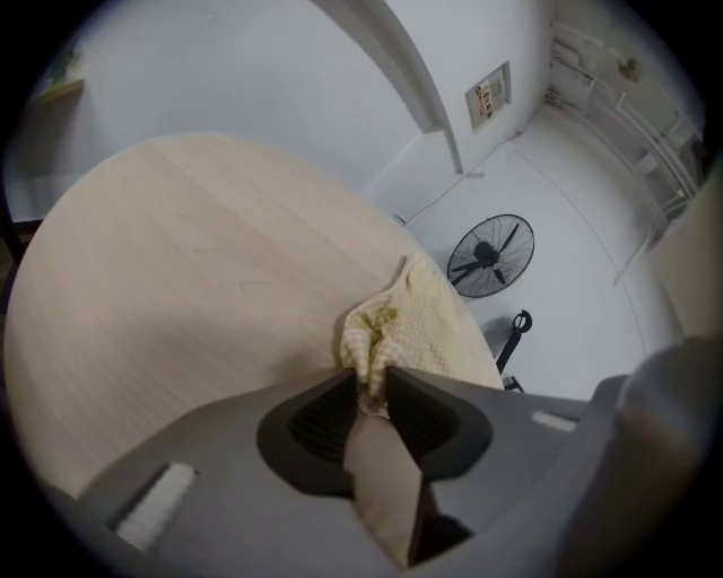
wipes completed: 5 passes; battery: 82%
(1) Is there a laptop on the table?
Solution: No, there isn't.
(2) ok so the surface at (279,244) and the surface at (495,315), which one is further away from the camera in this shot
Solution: the surface at (495,315)
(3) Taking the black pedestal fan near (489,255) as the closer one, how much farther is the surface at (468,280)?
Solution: 0.201 meters
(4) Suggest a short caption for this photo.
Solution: Gripper holding a cloth over a table
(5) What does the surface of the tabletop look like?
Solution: It has a pale, light wood grain.
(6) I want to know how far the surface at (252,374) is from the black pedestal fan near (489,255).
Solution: 1.454 meters
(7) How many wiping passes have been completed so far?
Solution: 5 wiping passes have been completed.
